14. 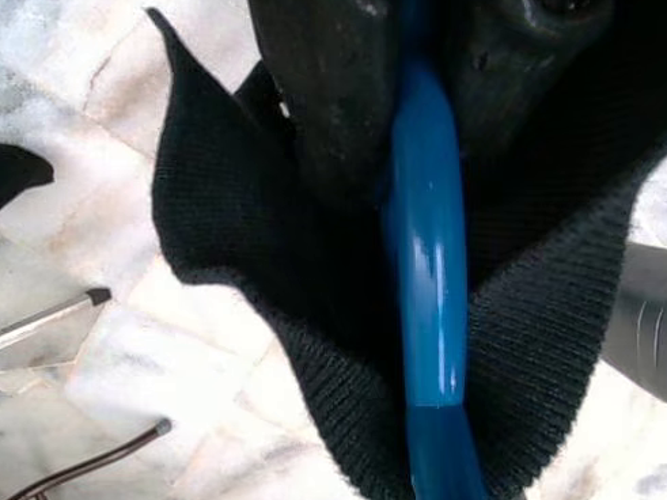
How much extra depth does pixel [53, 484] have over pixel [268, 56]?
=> 938 millimeters
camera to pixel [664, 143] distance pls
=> 59 millimeters
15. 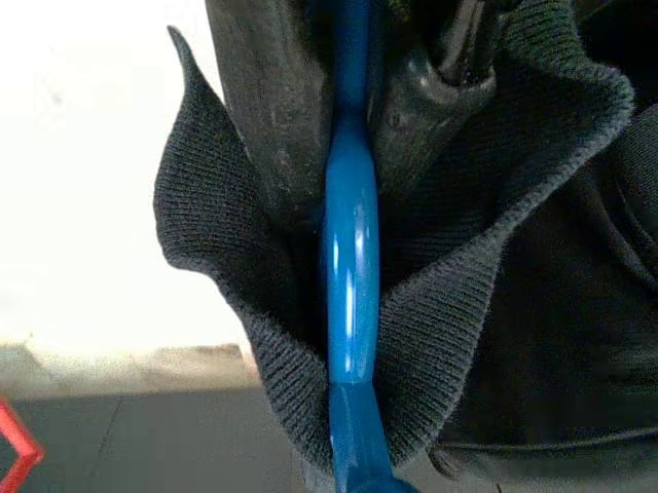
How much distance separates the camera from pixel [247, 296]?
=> 74 millimeters
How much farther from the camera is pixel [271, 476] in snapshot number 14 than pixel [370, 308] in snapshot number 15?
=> 912 millimeters
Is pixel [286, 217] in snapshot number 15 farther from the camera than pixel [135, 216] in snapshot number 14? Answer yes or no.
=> No
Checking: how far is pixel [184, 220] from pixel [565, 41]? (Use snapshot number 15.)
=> 71 millimeters
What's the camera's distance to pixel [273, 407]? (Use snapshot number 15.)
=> 75 millimeters
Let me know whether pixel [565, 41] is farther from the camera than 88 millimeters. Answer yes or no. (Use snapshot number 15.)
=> No
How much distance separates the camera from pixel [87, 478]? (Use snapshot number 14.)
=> 1000 millimeters
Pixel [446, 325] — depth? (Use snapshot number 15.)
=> 77 millimeters
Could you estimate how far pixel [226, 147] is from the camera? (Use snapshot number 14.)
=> 82 millimeters
